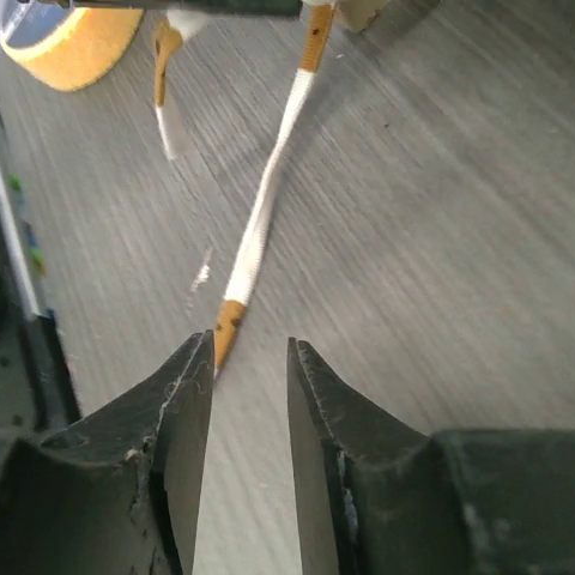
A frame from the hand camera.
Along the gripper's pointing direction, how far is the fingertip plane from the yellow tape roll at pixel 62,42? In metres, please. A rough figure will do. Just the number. 0.24
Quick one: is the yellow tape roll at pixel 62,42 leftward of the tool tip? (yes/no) Yes
